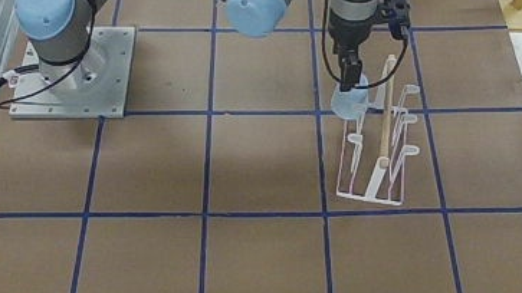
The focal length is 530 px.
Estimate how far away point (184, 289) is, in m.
0.989
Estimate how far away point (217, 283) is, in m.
0.996
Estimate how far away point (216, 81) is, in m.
1.223
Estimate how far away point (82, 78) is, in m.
1.169
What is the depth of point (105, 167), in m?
1.117
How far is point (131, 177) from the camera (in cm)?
110.5
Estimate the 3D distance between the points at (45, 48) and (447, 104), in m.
0.870
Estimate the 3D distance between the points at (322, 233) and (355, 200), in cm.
10.0
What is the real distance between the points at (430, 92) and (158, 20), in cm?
67.2
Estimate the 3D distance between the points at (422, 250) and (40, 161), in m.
0.800
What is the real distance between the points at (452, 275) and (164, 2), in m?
0.922
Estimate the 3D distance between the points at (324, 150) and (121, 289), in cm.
49.4
